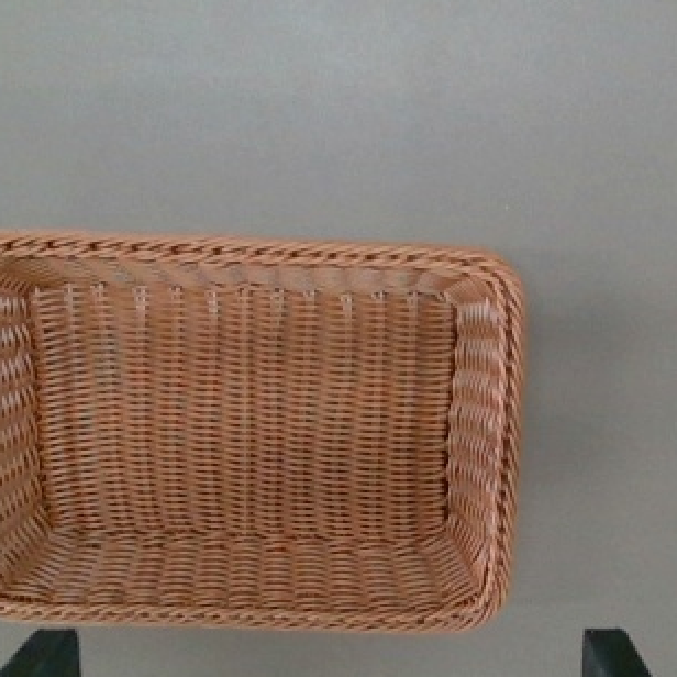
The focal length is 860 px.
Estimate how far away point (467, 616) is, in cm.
52.7
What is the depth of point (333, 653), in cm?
60.1
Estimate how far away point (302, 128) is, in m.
0.529
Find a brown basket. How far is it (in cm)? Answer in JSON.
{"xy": [227, 251], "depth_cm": 48.4}
